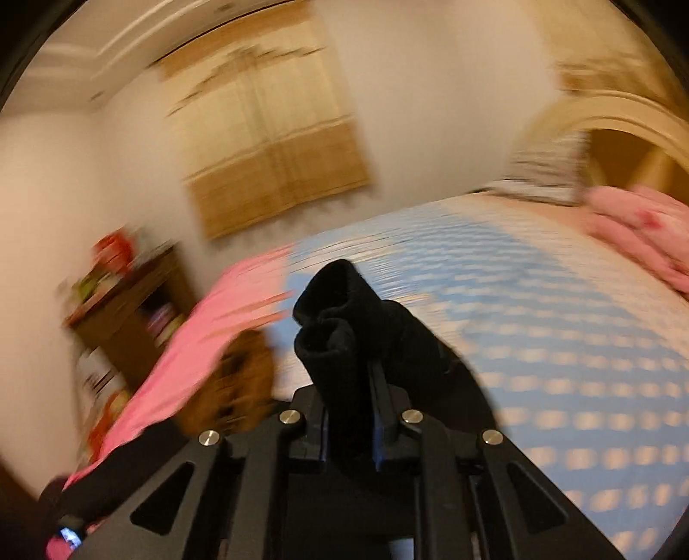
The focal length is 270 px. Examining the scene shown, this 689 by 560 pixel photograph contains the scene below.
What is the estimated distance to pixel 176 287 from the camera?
1905 millimetres

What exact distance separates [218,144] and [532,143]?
84.41 inches

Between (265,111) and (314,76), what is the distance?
17.99 inches

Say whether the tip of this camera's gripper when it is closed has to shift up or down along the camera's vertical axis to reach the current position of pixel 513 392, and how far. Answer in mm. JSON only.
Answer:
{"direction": "down", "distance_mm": 103}

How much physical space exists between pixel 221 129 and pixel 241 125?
176 mm

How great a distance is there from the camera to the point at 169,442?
36.0cm

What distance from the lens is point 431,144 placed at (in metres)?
1.701

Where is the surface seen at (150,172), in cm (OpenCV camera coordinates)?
(-172.9, -107.1, 167.9)

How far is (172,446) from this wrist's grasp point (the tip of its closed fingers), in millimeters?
466

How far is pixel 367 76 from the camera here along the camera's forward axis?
1473mm

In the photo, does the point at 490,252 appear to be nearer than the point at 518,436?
No

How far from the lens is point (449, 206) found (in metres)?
1.118

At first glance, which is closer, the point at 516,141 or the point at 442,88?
the point at 516,141

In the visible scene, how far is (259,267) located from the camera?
1138 millimetres

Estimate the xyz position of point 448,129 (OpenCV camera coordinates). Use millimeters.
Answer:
(799, -1253, 1634)

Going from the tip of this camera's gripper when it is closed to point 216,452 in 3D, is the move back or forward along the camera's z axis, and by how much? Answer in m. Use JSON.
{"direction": "back", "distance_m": 0.071}

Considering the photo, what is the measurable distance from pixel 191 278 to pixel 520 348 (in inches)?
97.98

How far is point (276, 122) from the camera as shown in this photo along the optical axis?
1.618 metres

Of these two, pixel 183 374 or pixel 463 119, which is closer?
pixel 183 374

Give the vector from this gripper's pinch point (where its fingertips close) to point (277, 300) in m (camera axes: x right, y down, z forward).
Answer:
(-0.205, -0.012, 0.651)

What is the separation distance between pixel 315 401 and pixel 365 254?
0.828m

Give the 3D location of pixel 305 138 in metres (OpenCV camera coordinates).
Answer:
(-0.287, -1.131, 1.680)

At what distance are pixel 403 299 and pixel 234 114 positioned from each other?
1956 mm

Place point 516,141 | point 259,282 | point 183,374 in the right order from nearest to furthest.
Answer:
point 183,374, point 259,282, point 516,141

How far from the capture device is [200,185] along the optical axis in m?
1.785

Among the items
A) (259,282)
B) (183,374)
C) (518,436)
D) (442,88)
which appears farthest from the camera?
(442,88)

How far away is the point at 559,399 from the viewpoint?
0.249 metres
